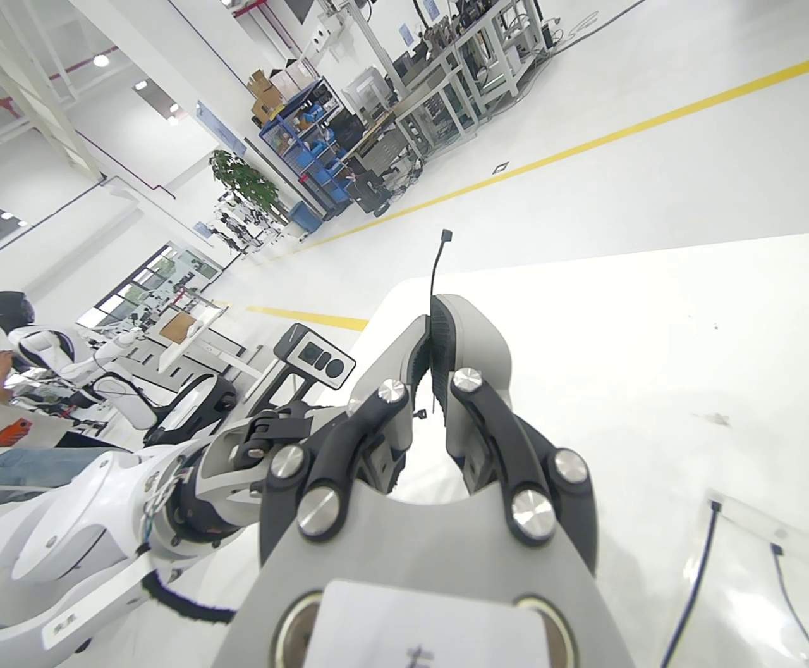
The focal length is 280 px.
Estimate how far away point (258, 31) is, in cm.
483.7
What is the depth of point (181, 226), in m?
5.42
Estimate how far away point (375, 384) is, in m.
0.09
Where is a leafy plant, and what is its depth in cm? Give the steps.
Pixel: (245, 181)
Edge pixels: (233, 191), (252, 167)
Span in the image = sqrt((252 - 233)^2 + (191 - 167)^2) = 31 px
Actual span: about 53.0 cm
Distance from the camera = focal length * actual span / span in the image = 280 * 53.0 / 31 = 478.7 cm
